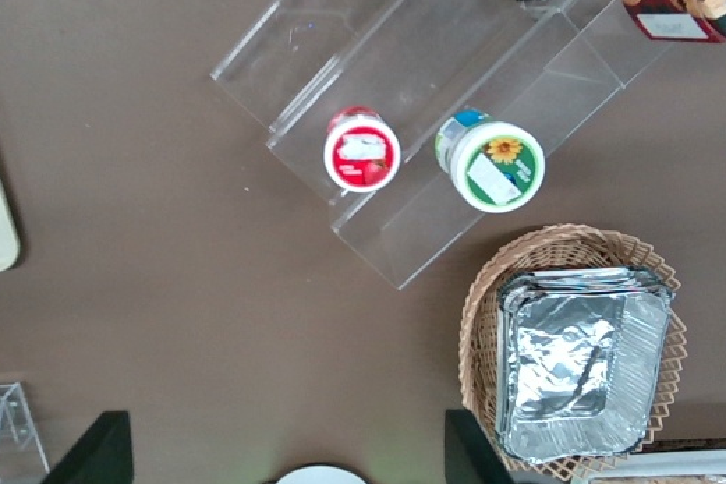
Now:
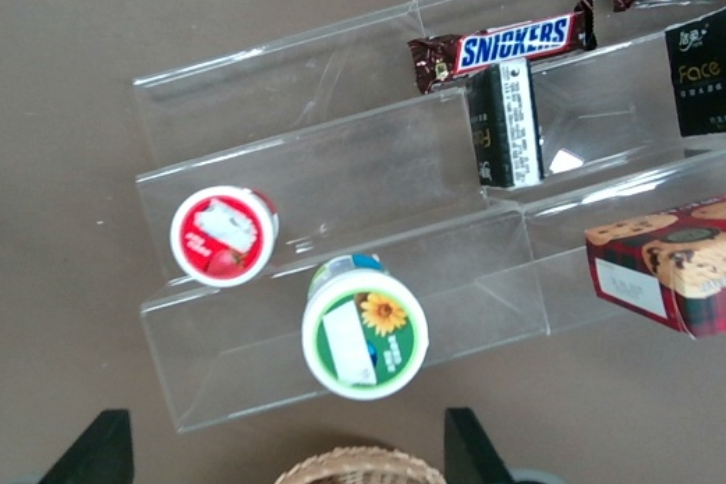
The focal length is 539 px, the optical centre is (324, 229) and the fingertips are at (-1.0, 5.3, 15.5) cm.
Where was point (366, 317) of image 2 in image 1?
[495, 157]
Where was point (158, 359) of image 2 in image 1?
[360, 254]
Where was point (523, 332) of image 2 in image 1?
[604, 97]
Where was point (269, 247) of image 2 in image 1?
[397, 145]
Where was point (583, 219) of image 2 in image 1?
out of view
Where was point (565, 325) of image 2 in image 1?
[634, 75]
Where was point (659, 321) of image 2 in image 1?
[704, 41]
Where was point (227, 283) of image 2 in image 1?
[383, 183]
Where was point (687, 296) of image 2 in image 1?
[716, 17]
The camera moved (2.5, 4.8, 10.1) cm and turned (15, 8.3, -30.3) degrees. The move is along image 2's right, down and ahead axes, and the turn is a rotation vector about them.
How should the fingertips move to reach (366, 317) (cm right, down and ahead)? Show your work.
Match in image 1: (495, 157)
Lens distortion: small
Corrected for the turn = (495, 157) rotated by (-15, -8.3, 30.3) degrees = (394, 368)
Disparity in y = 368 - 317 = 51 px
Pixels from centre = 368 - 229 = 139 px
Depth = (focal length * move down - pixels from centre * move ahead) / disparity = (539 * 4.8 - 139 * 10.1) / 51 = (2587.2 - 1403.9) / 51 = 1183.3 / 51 = 23.2 cm
Right of the camera = (x - centre x) * depth / focal length = (366 - 324) * 23.2 / 539 = 1.8 cm
Down from the camera = (y - centre y) * depth / focal length = (317 - 229) * 23.2 / 539 = 3.8 cm
Offset = (right, down, depth) - fingertips = (1.8, 3.8, 23.2) - (-1.0, 5.3, 15.5) = (2.8, -1.5, 7.7) cm
Between the fingers? no
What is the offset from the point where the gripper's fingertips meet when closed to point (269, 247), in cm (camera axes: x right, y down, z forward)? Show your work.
Match in image 1: (397, 145)
Lens distortion: small
Corrected for the turn = (397, 145) rotated by (-15, -8.3, 30.3) degrees = (317, 309)
Disparity in y = 309 - 247 = 62 px
Pixels from centre = 309 - 229 = 80 px
Depth = (focal length * move down - pixels from centre * move ahead) / disparity = (539 * 4.8 - 80 * 10.1) / 62 = (2587.2 - 808) / 62 = 1779.2 / 62 = 28.7 cm
Right of the camera = (x - centre x) * depth / focal length = (269 - 324) * 28.7 / 539 = -2.9 cm
Down from the camera = (y - centre y) * depth / focal length = (247 - 229) * 28.7 / 539 = 1.0 cm
Offset = (right, down, depth) - fingertips = (-2.9, 1.0, 28.7) - (-1.0, 5.3, 15.5) = (-1.9, -4.3, 13.2) cm
Between the fingers? no
